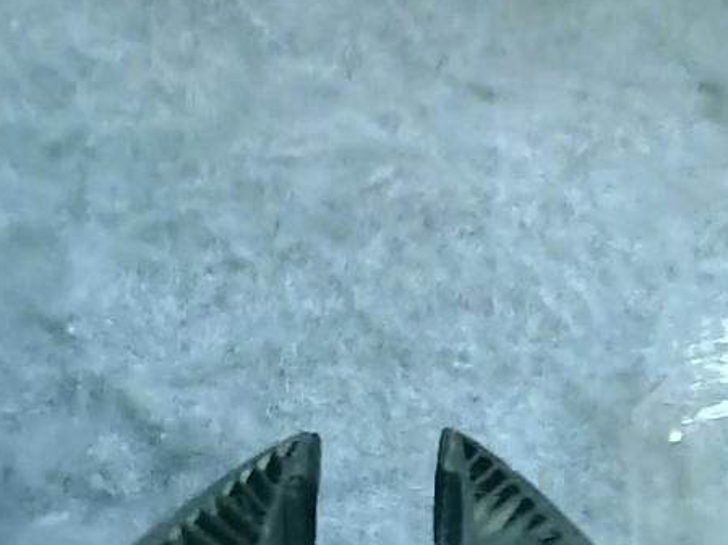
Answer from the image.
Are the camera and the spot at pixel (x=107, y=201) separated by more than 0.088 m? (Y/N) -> Y
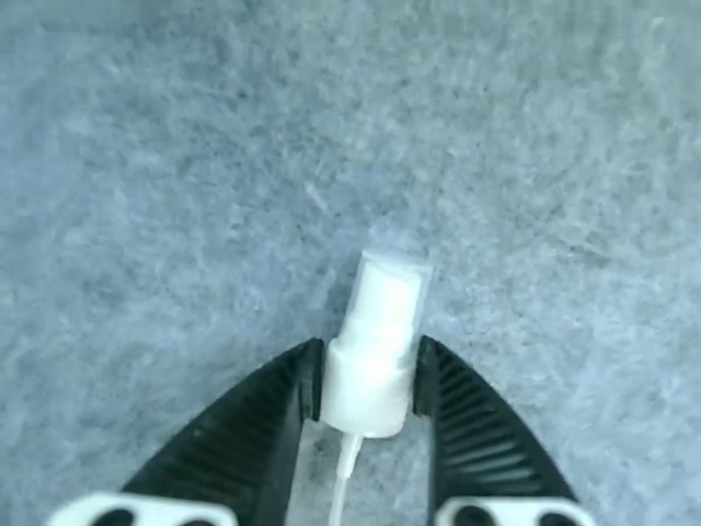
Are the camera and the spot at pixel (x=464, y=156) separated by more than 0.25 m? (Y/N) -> N
